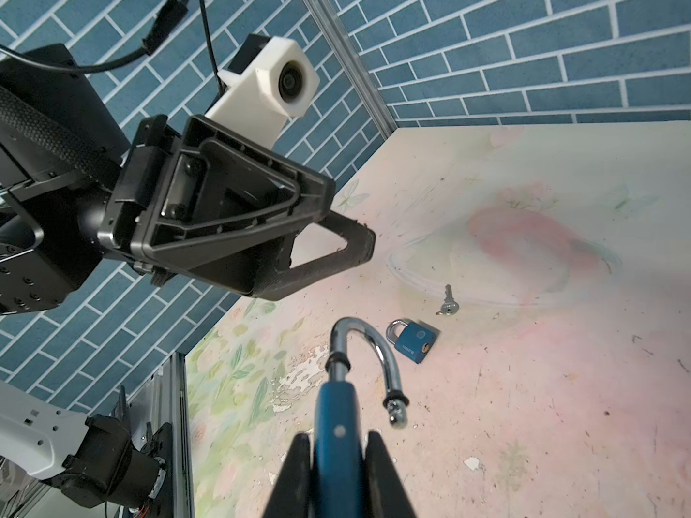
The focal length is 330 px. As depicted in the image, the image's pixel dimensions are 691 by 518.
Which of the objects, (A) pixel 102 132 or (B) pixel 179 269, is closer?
(B) pixel 179 269

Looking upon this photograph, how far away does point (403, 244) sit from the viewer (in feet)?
1.68

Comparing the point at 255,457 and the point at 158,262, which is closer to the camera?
the point at 158,262

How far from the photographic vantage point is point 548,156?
1.470 ft

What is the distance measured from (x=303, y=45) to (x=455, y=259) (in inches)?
21.90

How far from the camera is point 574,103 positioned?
456 mm

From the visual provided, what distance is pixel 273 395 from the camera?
471 millimetres

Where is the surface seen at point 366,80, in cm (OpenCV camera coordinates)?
(4.9, -38.7, 76.6)

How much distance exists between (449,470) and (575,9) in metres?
0.47

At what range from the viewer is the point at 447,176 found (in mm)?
553

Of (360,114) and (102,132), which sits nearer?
(102,132)

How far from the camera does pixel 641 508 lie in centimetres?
21.1

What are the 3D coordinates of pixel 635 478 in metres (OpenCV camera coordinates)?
(0.192, 0.136, 0.221)

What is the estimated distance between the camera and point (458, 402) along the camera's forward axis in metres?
0.32

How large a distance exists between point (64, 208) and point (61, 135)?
0.187ft

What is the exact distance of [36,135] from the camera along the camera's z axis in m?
0.15

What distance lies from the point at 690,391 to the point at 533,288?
0.436ft
